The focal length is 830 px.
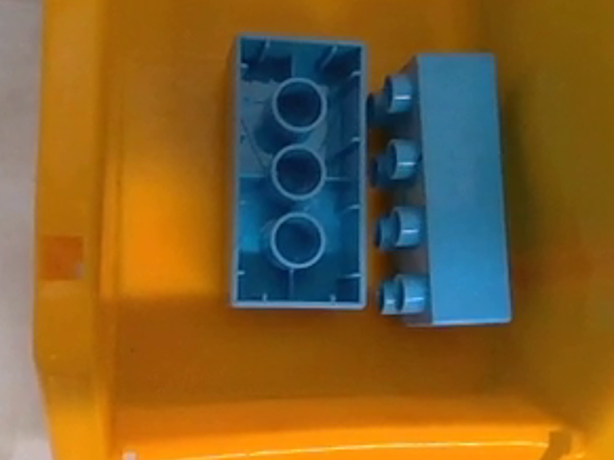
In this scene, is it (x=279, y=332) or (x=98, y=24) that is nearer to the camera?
(x=98, y=24)

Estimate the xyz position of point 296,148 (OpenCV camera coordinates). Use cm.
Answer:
(-0.3, -1.9, 19.4)

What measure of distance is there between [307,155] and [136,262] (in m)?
0.05

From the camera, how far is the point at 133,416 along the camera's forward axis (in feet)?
0.58

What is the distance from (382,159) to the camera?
0.670ft

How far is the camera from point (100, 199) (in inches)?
5.42

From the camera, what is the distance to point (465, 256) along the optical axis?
191mm

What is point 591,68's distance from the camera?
172 mm

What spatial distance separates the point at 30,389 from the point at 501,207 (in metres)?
0.12

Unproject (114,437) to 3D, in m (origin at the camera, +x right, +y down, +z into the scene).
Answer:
(-0.038, 0.042, 0.163)

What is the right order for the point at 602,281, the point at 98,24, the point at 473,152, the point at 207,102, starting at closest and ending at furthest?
the point at 98,24 < the point at 602,281 < the point at 473,152 < the point at 207,102

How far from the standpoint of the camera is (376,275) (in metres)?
0.22

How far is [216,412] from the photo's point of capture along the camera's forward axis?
18.1 centimetres

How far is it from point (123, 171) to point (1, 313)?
0.152ft

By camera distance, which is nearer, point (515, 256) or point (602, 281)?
point (602, 281)

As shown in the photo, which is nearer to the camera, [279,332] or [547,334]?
[547,334]

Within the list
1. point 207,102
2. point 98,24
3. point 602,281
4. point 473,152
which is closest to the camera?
point 98,24

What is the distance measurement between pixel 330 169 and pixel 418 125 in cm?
2.3

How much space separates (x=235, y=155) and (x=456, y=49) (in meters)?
0.07

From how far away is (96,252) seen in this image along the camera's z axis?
0.13m

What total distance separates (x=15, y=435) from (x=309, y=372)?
0.07 m

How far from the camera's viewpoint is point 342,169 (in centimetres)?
20.1

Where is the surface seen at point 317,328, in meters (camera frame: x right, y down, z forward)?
(0.003, 0.025, 0.213)
